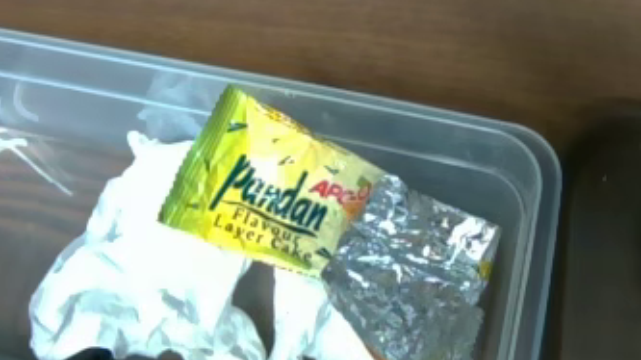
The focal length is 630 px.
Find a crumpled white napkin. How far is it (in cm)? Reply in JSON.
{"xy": [158, 291], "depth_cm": 25.5}
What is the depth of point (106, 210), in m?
0.285
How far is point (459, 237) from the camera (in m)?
0.248
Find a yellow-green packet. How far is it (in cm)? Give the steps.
Location: (274, 187)
Edges: (191, 150), (342, 236)
Size in pixels = sqrt((342 - 191)^2 + (236 - 150)^2) = 174 px
Physical size ≈ 6.5 cm
Depth = focal length * physical size / size in pixels = 630 * 6.5 / 174 = 23.5 cm
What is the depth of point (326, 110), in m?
0.235
